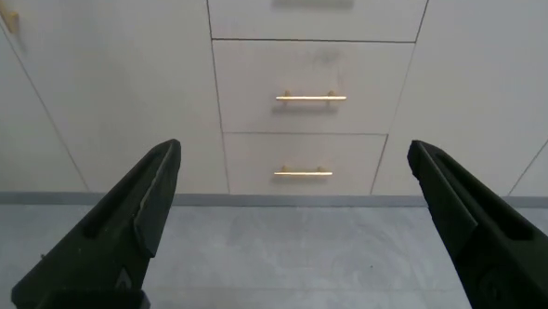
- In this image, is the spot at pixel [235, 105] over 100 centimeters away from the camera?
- no
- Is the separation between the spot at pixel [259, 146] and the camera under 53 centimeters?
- no
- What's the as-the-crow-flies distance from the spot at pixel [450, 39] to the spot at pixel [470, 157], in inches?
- ~14.3 inches
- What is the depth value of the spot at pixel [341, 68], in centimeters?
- Roughly 62.3 centimeters from the viewpoint.
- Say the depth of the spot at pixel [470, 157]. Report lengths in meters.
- It's 0.798 meters away.
